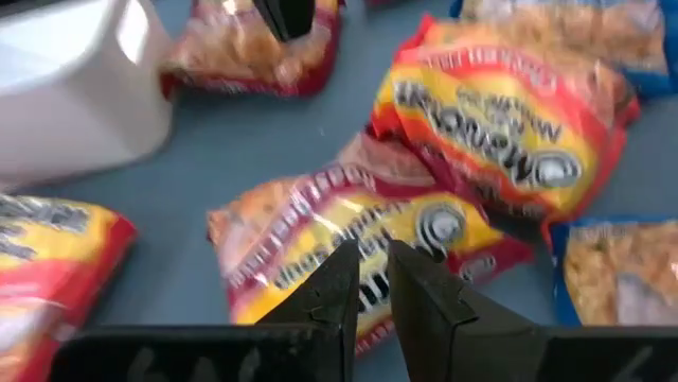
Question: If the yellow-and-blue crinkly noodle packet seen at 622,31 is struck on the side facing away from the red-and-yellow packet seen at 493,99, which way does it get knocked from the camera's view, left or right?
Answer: Left.

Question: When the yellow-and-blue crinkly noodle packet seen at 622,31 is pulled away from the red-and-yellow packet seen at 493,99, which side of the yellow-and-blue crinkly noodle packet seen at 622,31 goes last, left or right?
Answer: Left.

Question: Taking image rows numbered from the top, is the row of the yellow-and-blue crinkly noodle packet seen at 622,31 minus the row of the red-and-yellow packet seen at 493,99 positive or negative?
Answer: Negative.

